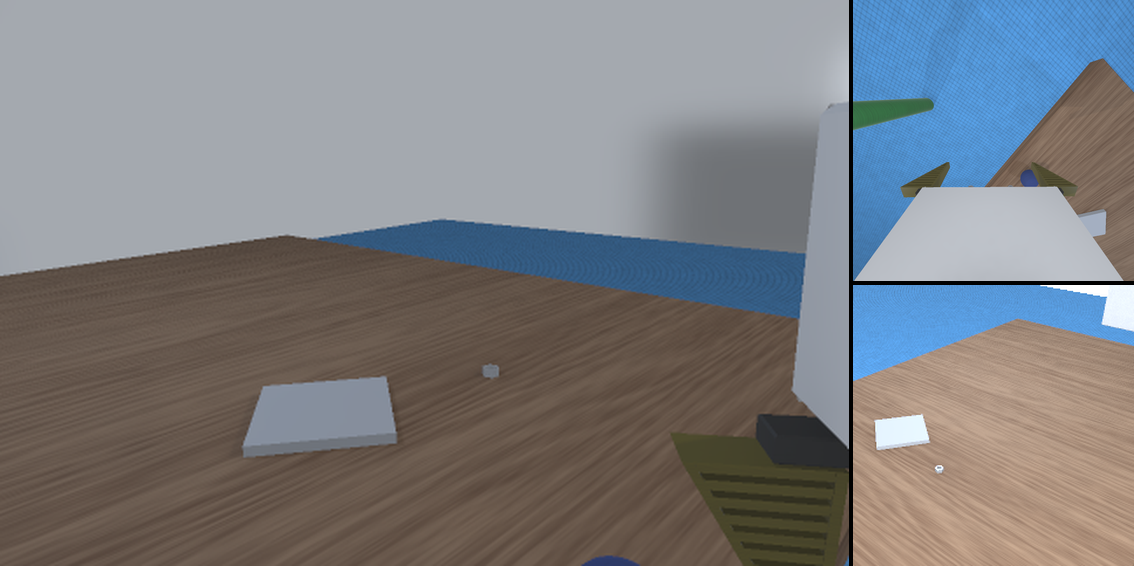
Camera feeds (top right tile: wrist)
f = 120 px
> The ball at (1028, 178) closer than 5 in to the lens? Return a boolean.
false
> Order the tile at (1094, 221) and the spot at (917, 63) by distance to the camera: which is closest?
tile at (1094, 221)
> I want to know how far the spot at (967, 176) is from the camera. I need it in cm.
107.0
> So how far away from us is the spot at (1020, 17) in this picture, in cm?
66.0
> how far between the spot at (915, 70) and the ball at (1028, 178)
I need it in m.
0.946
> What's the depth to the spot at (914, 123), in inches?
34.6
